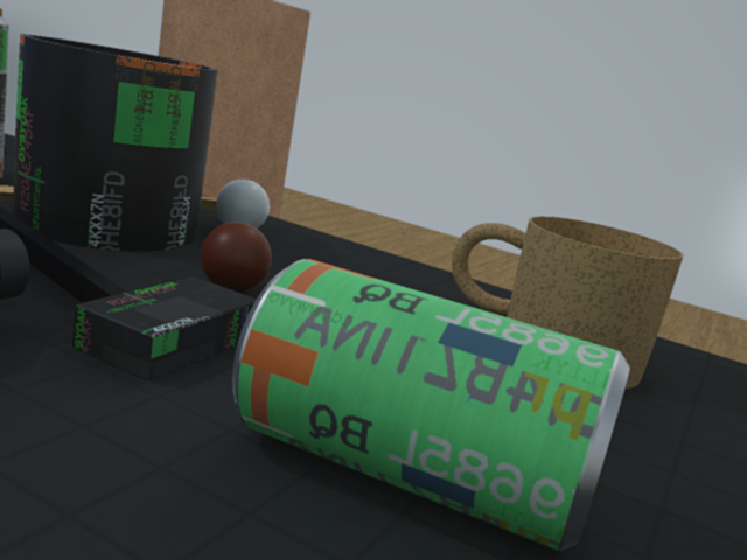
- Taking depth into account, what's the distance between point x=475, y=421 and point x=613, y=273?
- about 179 millimetres
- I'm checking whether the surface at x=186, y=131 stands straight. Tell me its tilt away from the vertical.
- about 0 degrees
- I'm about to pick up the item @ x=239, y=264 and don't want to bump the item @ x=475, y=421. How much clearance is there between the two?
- about 115 millimetres
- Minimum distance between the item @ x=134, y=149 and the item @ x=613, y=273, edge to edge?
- about 178 millimetres
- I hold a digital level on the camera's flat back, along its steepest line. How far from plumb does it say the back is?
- about 16 degrees
